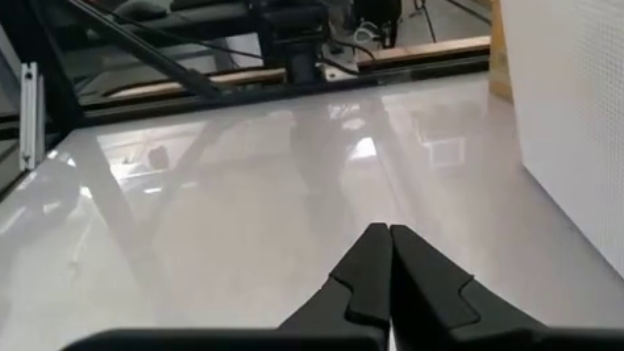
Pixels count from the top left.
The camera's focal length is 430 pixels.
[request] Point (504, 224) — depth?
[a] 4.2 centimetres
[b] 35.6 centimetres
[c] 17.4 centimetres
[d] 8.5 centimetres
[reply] b
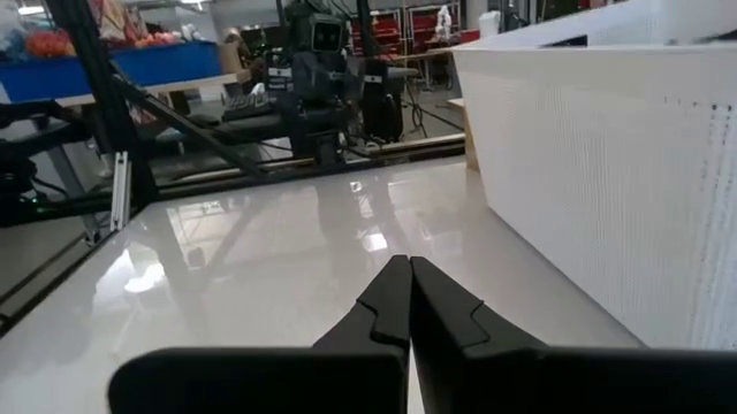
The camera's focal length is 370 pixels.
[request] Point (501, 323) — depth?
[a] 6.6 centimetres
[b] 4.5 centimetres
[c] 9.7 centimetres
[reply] a
